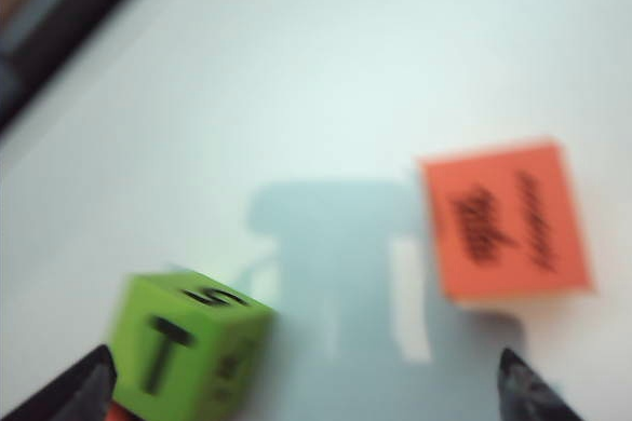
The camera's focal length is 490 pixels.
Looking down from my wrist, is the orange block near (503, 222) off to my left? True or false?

False.

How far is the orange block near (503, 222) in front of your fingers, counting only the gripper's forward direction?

7.9 centimetres.

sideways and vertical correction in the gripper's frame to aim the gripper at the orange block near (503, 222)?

Right by 6.3 centimetres, down by 2.1 centimetres.

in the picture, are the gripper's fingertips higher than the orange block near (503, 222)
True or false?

False.

